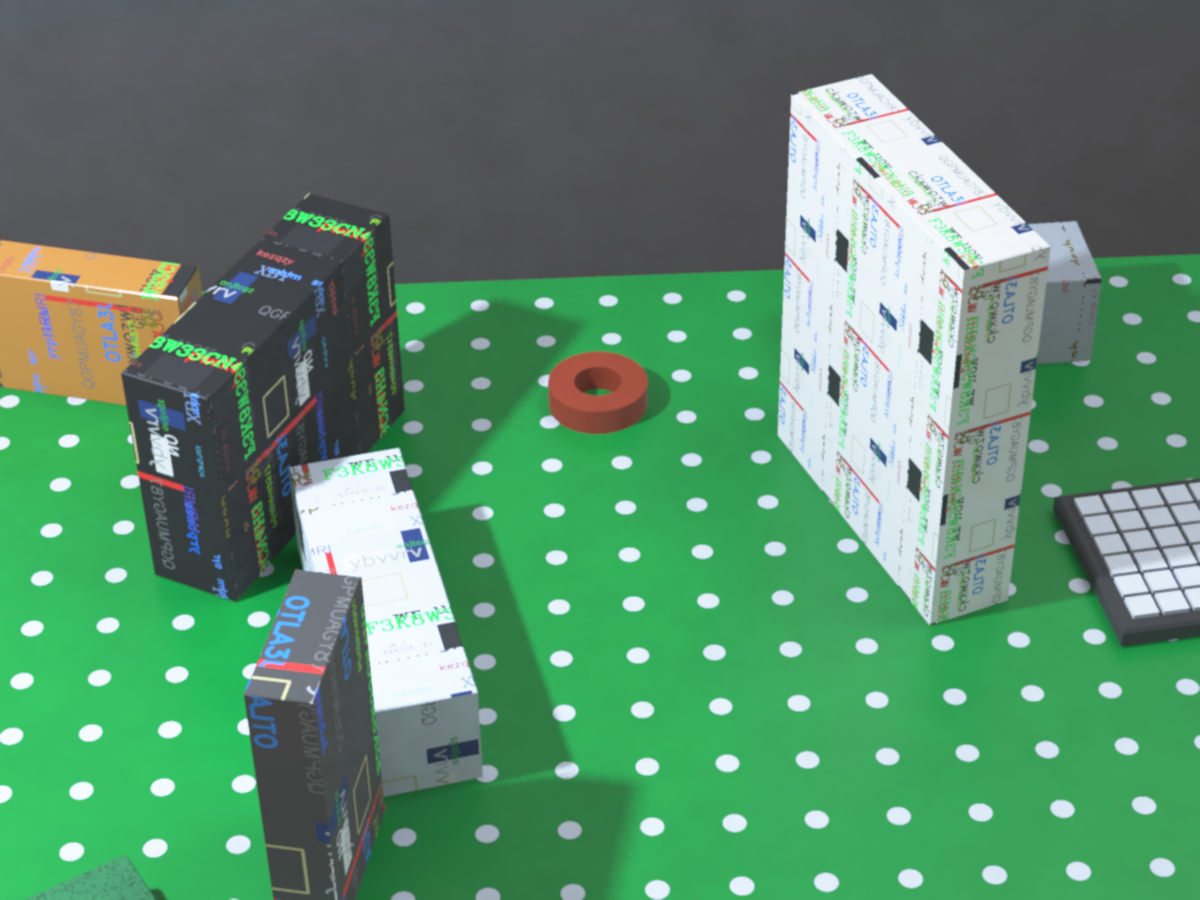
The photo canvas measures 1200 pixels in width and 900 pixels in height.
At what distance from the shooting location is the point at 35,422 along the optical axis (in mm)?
1669

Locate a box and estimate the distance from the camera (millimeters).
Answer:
(908, 343), 1424 millimeters

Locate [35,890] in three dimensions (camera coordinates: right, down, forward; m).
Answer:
(-0.307, 0.240, 1.347)

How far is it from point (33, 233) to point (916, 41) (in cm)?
73.1

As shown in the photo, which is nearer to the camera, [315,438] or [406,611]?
[406,611]

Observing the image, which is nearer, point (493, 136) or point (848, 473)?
point (848, 473)

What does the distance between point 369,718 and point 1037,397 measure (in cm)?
57.4

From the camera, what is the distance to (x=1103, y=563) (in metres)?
1.52

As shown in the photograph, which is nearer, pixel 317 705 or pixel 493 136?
pixel 317 705

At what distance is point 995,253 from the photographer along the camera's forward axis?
1347 millimetres

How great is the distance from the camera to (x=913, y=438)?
1.45 meters

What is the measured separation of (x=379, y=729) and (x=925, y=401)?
1.192ft

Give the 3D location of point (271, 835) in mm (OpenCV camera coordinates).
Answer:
(-169, 198, 1273)

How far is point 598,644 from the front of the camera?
149.2 centimetres

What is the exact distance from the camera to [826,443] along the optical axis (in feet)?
5.16

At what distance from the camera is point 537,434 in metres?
1.65

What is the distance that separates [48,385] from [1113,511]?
2.349ft

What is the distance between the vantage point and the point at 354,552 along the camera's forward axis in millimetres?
1457
